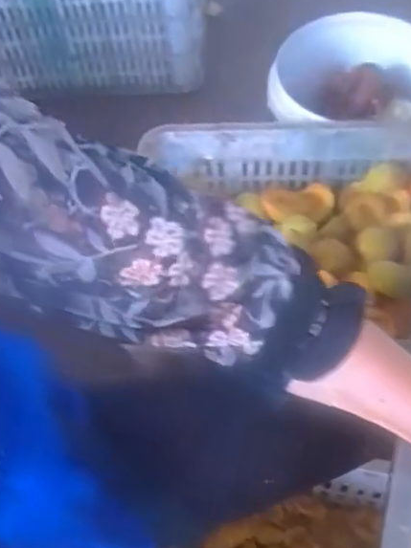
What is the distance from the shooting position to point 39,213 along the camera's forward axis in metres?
0.26

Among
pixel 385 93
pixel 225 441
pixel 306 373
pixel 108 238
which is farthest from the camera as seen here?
pixel 385 93

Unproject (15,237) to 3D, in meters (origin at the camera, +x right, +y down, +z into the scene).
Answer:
(-0.080, -0.014, 0.260)

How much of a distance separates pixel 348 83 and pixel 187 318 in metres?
0.82

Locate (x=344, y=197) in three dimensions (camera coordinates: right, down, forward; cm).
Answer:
(19.9, -10.4, 87.0)

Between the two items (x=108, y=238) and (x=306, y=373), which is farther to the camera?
(x=306, y=373)

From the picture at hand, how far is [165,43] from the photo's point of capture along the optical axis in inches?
51.23

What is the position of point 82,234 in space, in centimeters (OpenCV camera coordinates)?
(-5.4, -1.6, 27.3)

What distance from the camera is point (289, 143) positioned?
34.90 inches

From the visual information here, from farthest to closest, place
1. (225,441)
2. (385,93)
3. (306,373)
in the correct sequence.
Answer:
(385,93) → (225,441) → (306,373)

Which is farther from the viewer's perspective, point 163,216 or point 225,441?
point 225,441

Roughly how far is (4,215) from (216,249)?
0.12 meters

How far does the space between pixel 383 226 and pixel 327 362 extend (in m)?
0.53

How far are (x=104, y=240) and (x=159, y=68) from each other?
3.755ft

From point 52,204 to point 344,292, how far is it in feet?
0.58

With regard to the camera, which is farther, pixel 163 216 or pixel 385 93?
pixel 385 93

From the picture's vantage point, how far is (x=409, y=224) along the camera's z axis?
0.81 m

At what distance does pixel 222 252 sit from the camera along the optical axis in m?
0.33

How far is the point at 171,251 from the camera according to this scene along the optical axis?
314mm

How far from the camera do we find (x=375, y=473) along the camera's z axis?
0.56 metres

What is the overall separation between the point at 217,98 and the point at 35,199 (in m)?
1.17

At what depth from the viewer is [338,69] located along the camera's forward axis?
1.06 metres

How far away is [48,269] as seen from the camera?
0.946 ft
